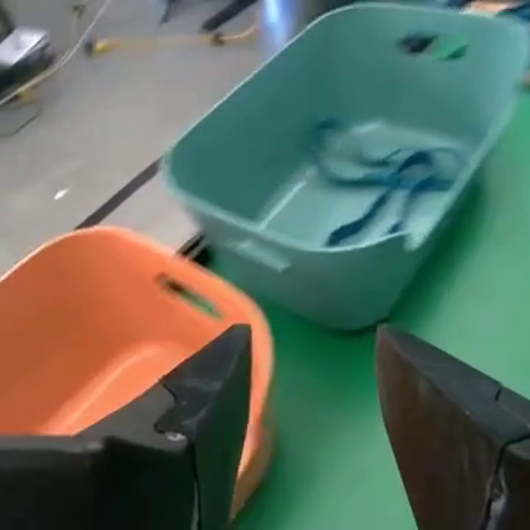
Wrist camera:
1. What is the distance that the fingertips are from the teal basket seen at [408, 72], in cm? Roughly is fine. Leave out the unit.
41
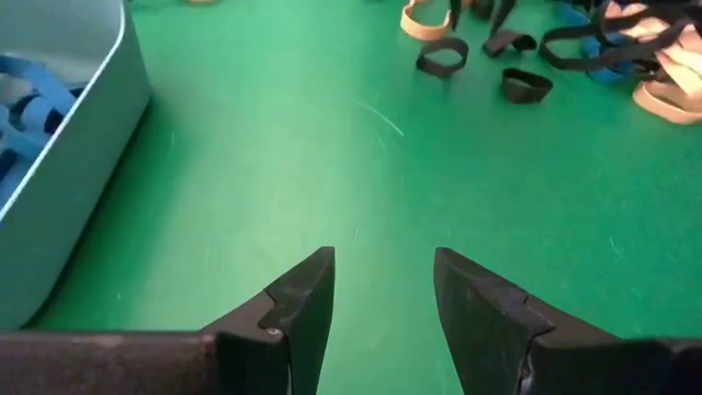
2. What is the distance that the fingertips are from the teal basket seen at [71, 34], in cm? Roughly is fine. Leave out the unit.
34
